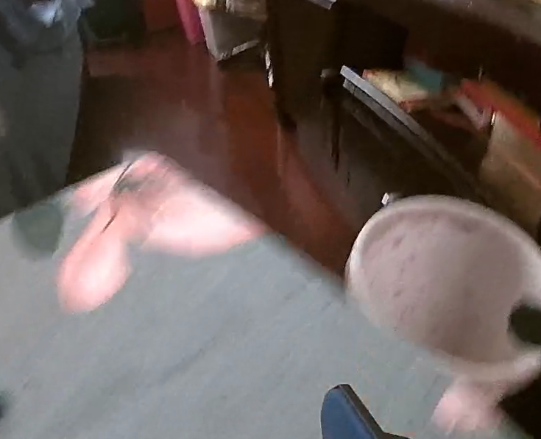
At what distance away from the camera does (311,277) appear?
0.272 m

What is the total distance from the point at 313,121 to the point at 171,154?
50.7 centimetres

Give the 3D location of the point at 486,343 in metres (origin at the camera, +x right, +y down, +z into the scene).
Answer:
(0.273, 0.138, 0.491)

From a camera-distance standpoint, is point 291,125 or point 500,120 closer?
point 500,120

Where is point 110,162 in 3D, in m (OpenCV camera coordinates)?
(-0.529, -0.200, 1.438)

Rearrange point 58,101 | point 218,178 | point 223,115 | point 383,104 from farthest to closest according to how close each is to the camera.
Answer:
point 223,115 > point 218,178 > point 58,101 > point 383,104

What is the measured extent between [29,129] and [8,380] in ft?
2.259

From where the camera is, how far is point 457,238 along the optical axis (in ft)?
1.580

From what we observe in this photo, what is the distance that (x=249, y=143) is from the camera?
4.939 feet

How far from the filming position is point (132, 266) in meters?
0.279

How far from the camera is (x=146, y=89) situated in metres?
1.926

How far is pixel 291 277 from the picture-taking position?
27.2cm

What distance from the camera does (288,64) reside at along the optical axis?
129.5 centimetres

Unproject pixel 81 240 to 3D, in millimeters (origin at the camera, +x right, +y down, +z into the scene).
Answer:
(-134, 14, 301)

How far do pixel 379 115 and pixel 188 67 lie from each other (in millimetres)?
1513

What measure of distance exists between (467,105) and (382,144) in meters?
0.194

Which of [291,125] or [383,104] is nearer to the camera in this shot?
[383,104]

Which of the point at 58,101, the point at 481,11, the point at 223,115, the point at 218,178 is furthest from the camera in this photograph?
the point at 223,115

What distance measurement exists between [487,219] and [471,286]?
0.091 m

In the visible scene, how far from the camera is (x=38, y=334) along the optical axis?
0.231 meters

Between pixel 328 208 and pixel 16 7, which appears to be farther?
pixel 328 208

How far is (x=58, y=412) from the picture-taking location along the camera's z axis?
0.193m

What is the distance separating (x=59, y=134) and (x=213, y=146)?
22.99 inches
